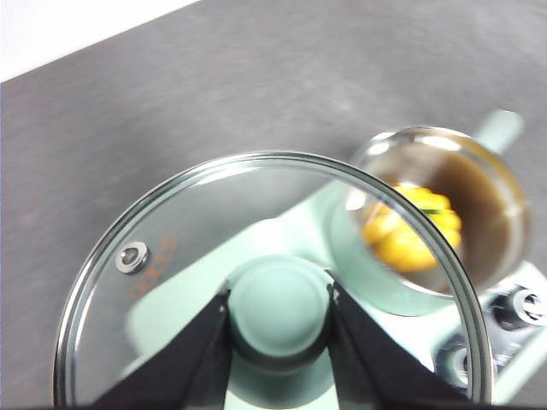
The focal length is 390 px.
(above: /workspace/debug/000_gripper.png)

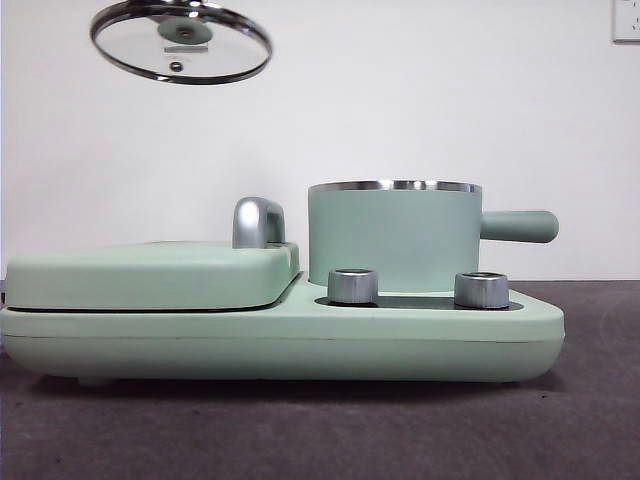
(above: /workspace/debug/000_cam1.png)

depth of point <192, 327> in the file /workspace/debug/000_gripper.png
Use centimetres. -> It's about 9.4 centimeters away.
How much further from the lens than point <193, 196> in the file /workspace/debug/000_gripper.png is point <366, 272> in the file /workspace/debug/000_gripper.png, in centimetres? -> 15.8 centimeters.
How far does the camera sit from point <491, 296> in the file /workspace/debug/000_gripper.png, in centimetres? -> Around 38.1 centimeters.
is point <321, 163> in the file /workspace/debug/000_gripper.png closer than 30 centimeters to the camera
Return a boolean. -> True
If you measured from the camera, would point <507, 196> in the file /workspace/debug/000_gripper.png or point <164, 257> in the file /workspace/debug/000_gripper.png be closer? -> I'd say point <164, 257> in the file /workspace/debug/000_gripper.png.
